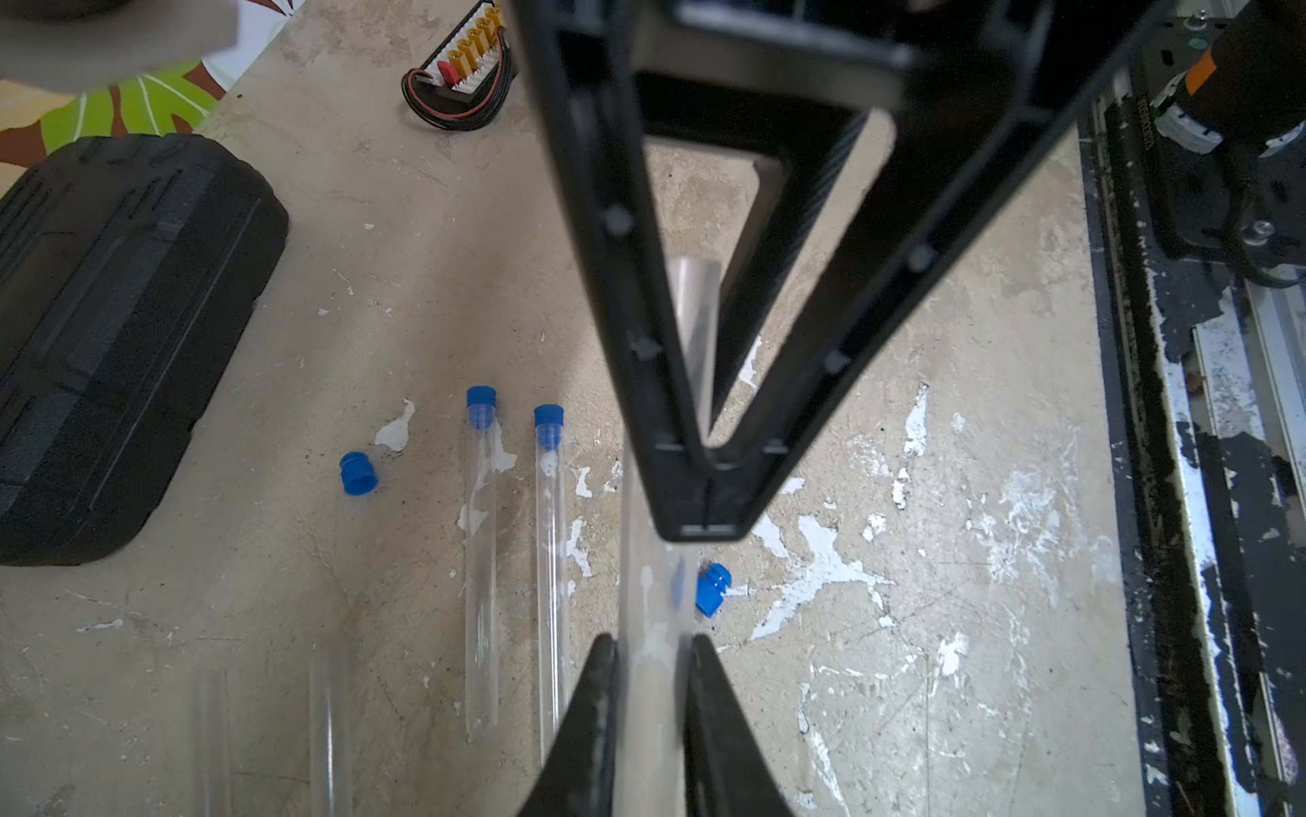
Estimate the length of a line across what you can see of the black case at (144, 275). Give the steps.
True span: about 22.8 cm
Edges: (144, 136), (144, 523)
Span in the image = 523 - 136 = 387 px
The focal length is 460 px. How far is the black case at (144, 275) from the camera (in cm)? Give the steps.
Distance = focal length * true span / span in the image = 460 * 22.8 / 387 = 27.1 cm
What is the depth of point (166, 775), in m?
0.21
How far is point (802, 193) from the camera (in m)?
0.09
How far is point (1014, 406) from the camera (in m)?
0.24
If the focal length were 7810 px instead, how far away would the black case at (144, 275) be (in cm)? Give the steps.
Distance = focal length * true span / span in the image = 7810 * 22.8 / 387 = 460.1 cm
